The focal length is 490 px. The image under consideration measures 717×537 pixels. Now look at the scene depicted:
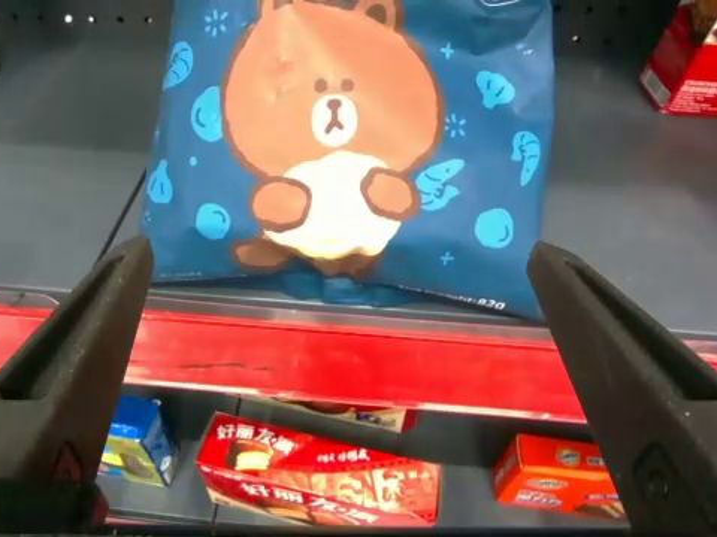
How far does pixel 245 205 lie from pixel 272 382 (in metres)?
0.098

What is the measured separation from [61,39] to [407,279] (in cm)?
40.9

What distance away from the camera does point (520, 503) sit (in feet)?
1.918

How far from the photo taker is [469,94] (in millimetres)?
204

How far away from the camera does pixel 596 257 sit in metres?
0.273

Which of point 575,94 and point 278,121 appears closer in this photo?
point 278,121

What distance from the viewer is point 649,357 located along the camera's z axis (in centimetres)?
9.0

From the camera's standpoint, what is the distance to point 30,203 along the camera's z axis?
0.274 m

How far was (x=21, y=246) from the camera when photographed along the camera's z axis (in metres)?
0.251

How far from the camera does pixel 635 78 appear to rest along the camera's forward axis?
1.328 feet

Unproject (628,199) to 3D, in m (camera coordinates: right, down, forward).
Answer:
(0.160, -0.042, 0.307)

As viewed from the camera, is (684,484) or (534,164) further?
(534,164)

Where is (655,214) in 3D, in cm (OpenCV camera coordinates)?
(17.1, -3.2, 30.0)

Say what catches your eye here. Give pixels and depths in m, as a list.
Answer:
- shrimp chip bag (350, 134): 0.190 m

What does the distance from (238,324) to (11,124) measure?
251 millimetres

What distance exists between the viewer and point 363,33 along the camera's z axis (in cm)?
18.7

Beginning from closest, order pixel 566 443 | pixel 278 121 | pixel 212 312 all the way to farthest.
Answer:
pixel 278 121
pixel 212 312
pixel 566 443
